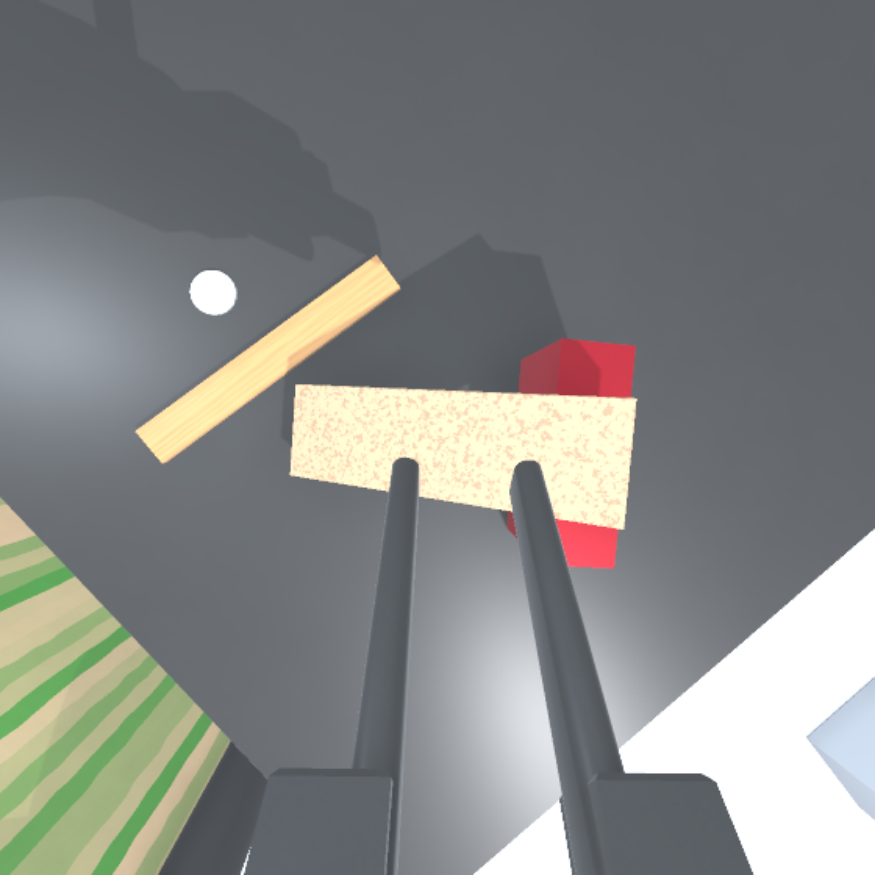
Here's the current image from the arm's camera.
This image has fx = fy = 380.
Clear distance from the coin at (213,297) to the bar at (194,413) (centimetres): 2.5 centimetres
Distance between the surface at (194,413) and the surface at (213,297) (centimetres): 6.8 centimetres
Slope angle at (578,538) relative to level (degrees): 0 deg
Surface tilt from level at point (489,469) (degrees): 28 deg
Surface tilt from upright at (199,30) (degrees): 90 deg
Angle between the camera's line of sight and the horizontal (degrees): 85 deg
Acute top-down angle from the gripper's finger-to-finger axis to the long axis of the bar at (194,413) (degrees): 38 deg
